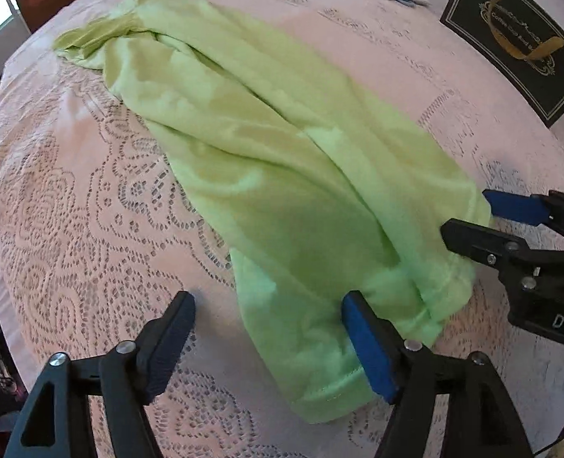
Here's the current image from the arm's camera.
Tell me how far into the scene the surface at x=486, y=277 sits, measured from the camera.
~0.128 m
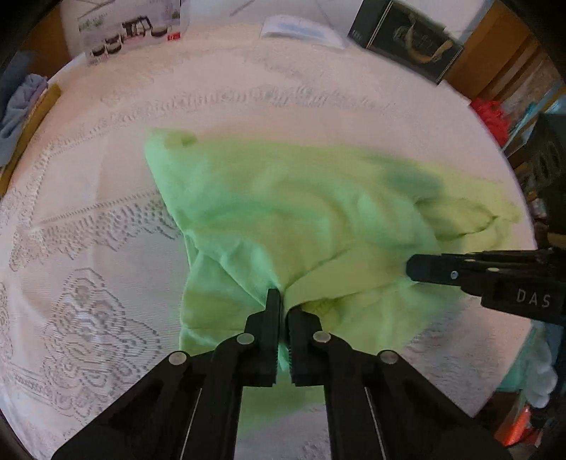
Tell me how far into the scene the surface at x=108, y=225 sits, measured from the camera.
~0.120 m
